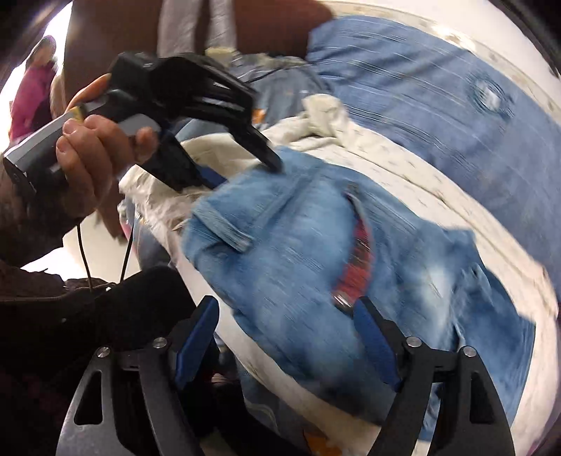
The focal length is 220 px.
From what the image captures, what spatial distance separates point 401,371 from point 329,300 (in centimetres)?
7.2

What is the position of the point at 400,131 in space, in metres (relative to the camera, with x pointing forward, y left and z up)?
(0.418, -0.282, 0.251)

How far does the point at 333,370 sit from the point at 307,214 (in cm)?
10.8

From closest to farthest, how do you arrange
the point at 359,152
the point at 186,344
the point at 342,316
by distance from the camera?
the point at 186,344, the point at 342,316, the point at 359,152

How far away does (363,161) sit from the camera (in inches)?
13.81

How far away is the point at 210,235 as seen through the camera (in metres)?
0.144

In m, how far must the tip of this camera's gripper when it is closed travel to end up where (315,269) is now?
0.026

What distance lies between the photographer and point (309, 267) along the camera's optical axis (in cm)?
13.5

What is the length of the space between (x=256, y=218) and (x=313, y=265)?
5.2 centimetres

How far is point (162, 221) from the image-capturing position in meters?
0.202

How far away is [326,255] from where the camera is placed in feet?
0.457

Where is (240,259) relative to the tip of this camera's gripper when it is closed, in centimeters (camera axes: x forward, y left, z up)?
(1.2, 2.9, 2.2)

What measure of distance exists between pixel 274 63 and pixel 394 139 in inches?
14.79

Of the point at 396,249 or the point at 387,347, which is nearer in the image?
the point at 387,347

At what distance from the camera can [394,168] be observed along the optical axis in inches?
13.77

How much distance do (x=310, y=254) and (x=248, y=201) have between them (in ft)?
0.191

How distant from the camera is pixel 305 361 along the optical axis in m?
0.117

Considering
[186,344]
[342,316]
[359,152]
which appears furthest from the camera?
[359,152]

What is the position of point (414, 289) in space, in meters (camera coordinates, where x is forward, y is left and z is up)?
(0.149, -0.108, -0.043)

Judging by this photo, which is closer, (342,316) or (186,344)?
(186,344)

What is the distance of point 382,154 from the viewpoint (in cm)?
37.9

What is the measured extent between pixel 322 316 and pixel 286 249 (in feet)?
0.158

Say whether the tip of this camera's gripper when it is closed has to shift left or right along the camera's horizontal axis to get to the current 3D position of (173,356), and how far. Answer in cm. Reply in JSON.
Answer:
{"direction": "left", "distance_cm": 3.9}

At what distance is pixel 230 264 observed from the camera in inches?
5.54

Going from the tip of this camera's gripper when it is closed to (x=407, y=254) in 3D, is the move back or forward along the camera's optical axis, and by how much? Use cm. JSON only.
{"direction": "forward", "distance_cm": 3.1}

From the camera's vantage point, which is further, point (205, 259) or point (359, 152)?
point (359, 152)

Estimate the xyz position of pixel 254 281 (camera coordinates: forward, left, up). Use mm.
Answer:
(134, 18, -28)
